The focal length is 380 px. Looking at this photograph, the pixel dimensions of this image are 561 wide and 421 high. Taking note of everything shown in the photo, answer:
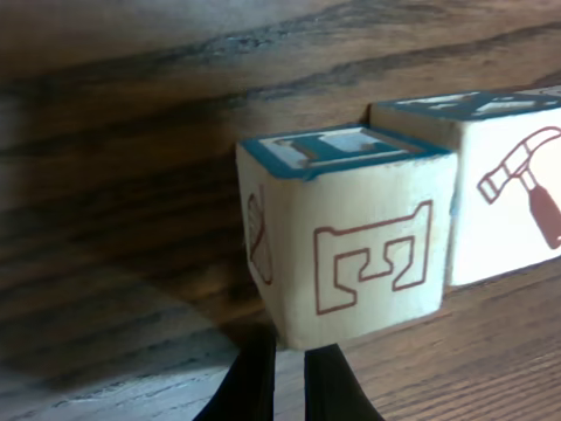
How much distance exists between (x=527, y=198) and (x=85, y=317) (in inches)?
3.45

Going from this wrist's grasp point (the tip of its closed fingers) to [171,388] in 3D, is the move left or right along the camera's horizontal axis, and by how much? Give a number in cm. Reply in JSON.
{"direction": "left", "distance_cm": 2.7}

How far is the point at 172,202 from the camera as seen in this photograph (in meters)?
0.076

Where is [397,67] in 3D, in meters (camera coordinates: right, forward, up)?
(0.025, 0.081, 0.031)

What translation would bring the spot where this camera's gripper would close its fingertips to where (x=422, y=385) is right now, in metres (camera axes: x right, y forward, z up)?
(0.046, 0.026, -0.023)

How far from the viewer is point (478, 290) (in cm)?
11.4

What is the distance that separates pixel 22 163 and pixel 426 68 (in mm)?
82

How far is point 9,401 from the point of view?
0.080 meters

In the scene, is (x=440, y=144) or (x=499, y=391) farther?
(x=499, y=391)

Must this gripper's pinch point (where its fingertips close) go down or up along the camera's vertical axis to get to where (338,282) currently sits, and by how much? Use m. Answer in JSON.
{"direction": "up", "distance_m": 0.023}

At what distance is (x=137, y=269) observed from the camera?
0.079 m

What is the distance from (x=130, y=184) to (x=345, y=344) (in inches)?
2.78

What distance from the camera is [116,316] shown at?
81 millimetres

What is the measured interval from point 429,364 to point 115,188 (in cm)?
10.6

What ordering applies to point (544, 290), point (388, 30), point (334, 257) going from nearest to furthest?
point (334, 257)
point (388, 30)
point (544, 290)

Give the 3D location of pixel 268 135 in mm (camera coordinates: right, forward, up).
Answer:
(-2, 78, 15)

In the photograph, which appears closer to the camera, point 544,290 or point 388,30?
point 388,30

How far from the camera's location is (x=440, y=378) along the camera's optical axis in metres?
0.123

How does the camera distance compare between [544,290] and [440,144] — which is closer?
[440,144]

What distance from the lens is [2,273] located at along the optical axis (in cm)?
7.1

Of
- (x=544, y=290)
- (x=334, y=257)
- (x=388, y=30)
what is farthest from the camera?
(x=544, y=290)

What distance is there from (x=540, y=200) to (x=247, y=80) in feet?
0.188

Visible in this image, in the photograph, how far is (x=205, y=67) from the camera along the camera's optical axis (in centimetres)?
7.0

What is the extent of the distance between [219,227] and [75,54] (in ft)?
0.133

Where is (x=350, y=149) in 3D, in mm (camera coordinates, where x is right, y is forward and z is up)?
(12, 63, 10)

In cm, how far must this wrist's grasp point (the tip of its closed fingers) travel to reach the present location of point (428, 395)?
6.4

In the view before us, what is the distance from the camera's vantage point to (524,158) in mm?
61
